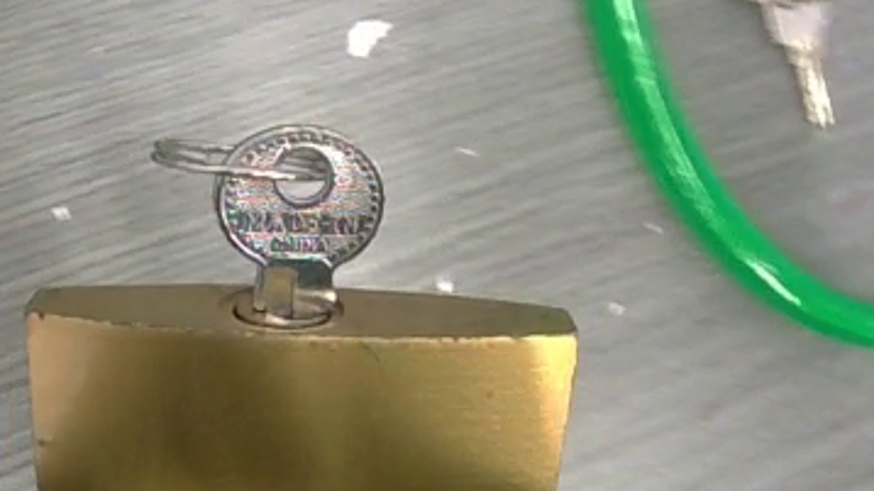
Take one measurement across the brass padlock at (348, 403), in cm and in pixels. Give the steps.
Actual size ≈ 6.5 cm
Endpoints: (32, 403), (570, 403)
Size in pixels = 570 − 32 = 538 px
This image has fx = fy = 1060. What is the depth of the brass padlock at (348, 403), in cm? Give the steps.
Distance = focal length × actual size / size in pixels = 1060 × 6.5 / 538 = 12.8 cm
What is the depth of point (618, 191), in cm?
27.3
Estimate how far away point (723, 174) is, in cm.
28.0
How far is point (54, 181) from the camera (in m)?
0.24
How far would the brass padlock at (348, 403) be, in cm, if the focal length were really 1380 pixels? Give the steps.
Distance = focal length × actual size / size in pixels = 1380 × 6.5 / 538 = 16.7 cm
